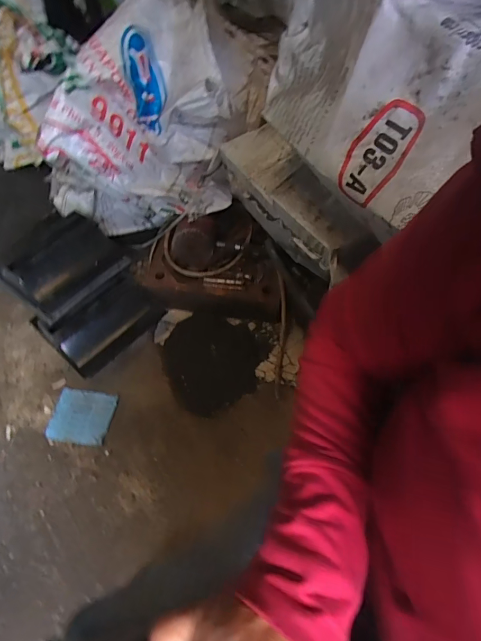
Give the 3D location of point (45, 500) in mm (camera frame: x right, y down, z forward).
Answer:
(-404, 372, 851)

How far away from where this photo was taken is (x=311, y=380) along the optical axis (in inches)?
13.92

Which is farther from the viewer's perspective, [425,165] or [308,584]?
[425,165]

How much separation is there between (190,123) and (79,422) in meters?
0.738

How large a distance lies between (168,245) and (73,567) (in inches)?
29.08

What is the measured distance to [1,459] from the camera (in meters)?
0.903

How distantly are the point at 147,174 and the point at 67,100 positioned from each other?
9.16 inches

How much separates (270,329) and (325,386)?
694 mm

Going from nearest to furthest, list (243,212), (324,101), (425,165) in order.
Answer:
(425,165), (324,101), (243,212)

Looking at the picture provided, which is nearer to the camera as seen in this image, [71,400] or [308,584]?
[308,584]

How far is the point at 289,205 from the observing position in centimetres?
78.4

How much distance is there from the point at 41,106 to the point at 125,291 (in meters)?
0.846

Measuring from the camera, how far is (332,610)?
252 millimetres

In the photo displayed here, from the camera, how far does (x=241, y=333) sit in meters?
1.043

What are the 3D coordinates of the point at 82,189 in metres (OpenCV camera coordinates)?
(-0.445, -0.370, 1.137)

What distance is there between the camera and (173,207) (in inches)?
40.89

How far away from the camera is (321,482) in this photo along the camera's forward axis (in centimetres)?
30.2

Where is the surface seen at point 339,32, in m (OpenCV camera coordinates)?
(0.131, -0.382, 0.520)

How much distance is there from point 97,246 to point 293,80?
2.003ft

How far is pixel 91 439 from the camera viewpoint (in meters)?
0.906

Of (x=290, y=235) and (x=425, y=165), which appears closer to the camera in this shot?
(x=425, y=165)

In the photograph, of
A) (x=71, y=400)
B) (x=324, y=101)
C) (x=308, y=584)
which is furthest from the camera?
(x=71, y=400)

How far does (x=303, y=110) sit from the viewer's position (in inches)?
23.00
